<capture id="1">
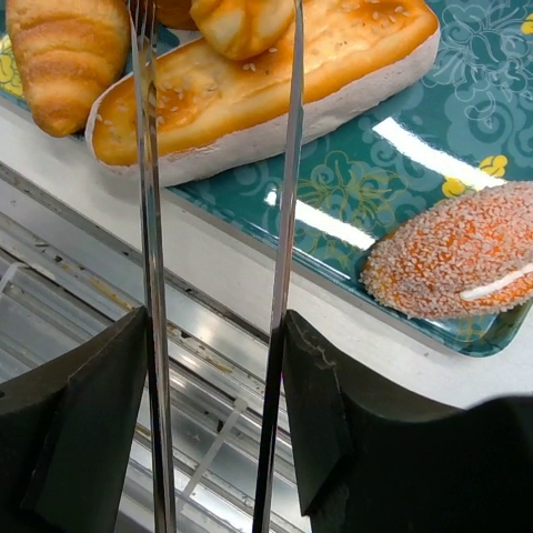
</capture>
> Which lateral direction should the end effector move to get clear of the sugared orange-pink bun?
Left.
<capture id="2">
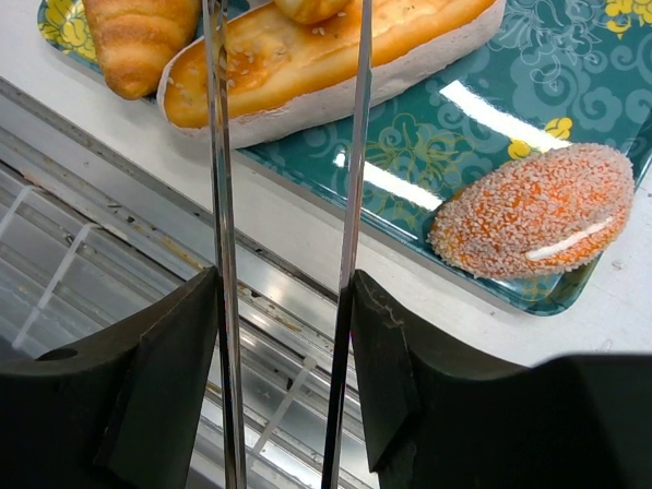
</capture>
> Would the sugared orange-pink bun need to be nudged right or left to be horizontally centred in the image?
Left.
